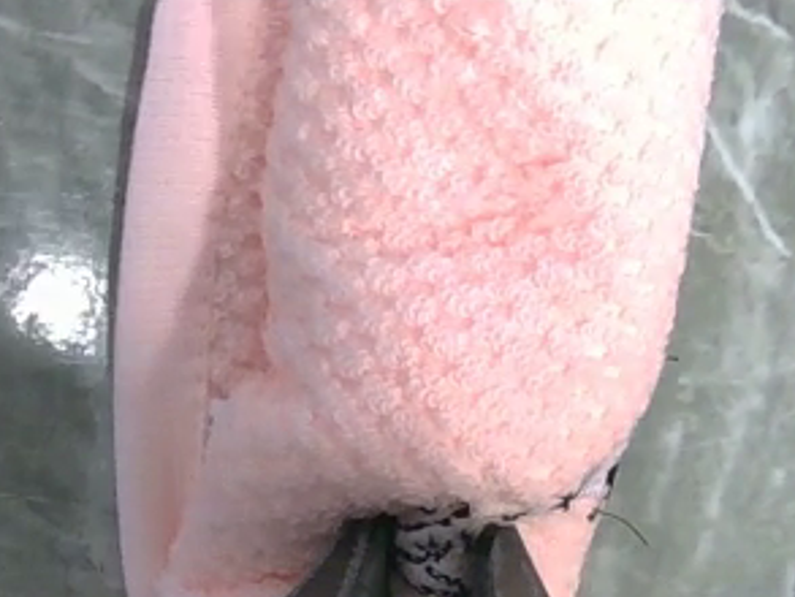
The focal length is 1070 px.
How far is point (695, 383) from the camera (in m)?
0.213
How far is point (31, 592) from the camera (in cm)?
14.4
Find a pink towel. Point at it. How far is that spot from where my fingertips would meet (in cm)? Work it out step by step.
Where the fingertips would meet: pixel (436, 543), depth ≈ 14.9 cm
Pink towel: pixel (413, 172), depth ≈ 12.3 cm
Ahead = object depth − fingertip depth = 12.3 − 14.9 = -2.6 cm
Right of the fingertips ≈ -0.2 cm
Down from the fingertips ≈ -4.6 cm
Total distance = √(ahead² + right² + down²) = √((-2.6)² + (-0.2)² + (-4.6)²) = 5.3 cm
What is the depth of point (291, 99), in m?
0.127
